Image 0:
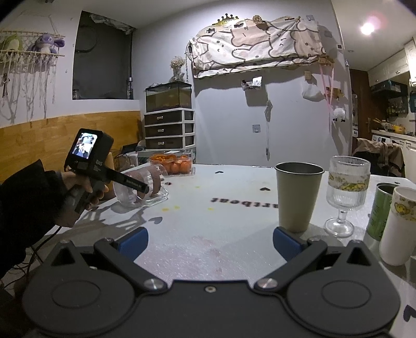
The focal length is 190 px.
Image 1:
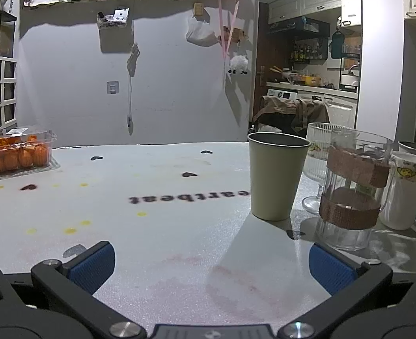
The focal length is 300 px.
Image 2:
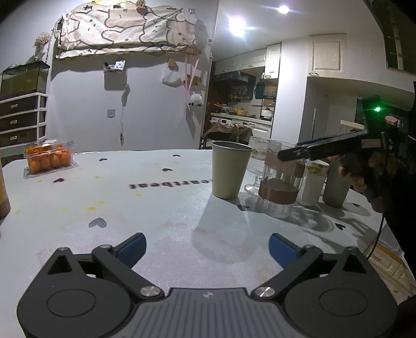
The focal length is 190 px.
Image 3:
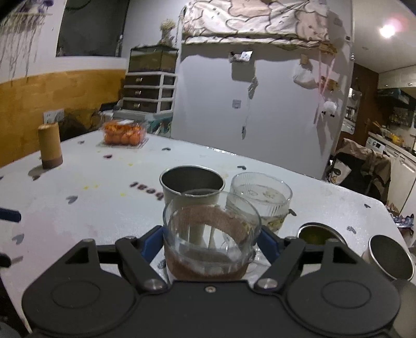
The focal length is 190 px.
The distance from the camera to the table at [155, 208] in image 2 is 31.8 cm.
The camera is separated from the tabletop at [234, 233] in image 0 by 30.4 cm.
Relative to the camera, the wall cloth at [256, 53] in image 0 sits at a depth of 106.5 cm.
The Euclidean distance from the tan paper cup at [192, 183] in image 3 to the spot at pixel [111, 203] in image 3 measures 18.2 cm.
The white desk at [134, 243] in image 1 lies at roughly 31.0 cm from the camera.
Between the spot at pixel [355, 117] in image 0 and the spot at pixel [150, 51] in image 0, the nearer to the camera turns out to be the spot at pixel [150, 51] in image 0.
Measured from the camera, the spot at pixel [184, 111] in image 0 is 126.7 cm away.
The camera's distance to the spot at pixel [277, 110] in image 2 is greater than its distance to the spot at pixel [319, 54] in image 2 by 70.4 cm.
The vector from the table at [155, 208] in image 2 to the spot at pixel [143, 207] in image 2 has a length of 2.3 cm.
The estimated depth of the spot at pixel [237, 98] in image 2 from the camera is 333.8 cm.
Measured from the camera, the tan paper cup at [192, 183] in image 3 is 27.4 cm away.
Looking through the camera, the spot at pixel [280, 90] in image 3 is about 101.8 cm away.
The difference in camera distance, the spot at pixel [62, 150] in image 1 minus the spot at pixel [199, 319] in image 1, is 45.2 cm.
